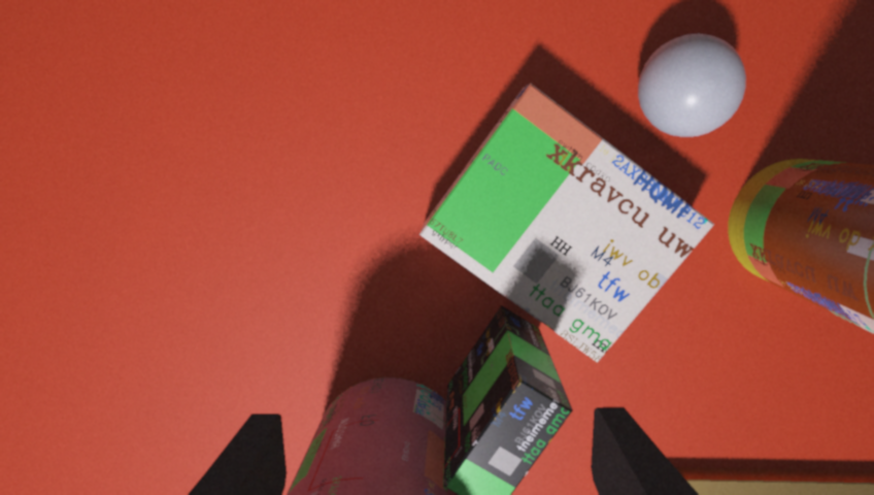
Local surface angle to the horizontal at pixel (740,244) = 89°
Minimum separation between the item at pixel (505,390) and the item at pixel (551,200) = 8 mm
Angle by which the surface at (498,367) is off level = 90°
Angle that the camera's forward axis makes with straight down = 12°
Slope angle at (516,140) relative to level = 0°
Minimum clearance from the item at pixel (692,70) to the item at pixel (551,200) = 18 mm
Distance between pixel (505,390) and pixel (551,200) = 81 mm
